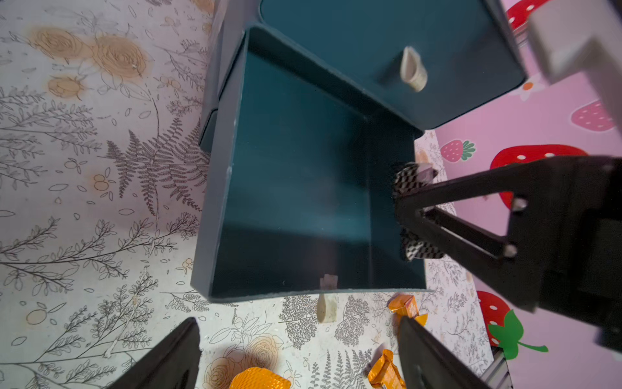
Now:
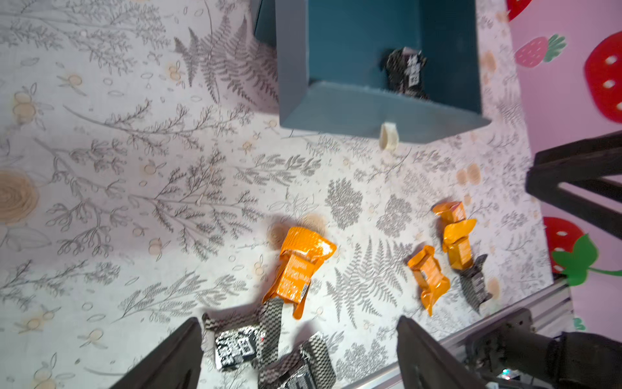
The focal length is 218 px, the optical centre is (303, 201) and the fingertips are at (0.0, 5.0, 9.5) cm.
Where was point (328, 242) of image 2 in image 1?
[282, 379]
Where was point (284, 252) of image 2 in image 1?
out of view
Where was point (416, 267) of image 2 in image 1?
[376, 380]
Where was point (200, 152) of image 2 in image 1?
[122, 280]
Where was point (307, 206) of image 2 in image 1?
[258, 327]
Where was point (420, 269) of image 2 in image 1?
[381, 382]
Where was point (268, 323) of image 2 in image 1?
out of view
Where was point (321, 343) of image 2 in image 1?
out of view
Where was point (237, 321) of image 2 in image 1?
out of view
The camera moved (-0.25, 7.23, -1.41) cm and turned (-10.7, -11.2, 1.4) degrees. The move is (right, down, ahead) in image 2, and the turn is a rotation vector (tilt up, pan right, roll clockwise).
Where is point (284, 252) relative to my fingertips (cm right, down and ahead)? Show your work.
In image 1: out of view, so can't triangulate
Depth ≈ 22.5 cm
Right of the camera ≈ -2.0 cm
Down from the camera ≈ 4.9 cm
Offset = (right, down, depth) - fingertips = (-2.0, 4.9, 22.5) - (0.0, 5.0, 9.5) = (-2.0, -0.1, 13.0) cm
Is that point where the fingertips would close? no
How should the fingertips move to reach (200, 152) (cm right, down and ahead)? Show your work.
In image 1: (122, 280)
Lens distortion: small, but non-square pixels can throw off triangulation
Depth ≈ 21.9 cm
Right of the camera ≈ -10.3 cm
Down from the camera ≈ -4.7 cm
Offset = (right, down, depth) - fingertips = (-10.3, -4.7, 21.9) - (0.0, 5.0, 9.5) = (-10.3, -9.7, 12.4) cm
Is that point where the fingertips would close? no
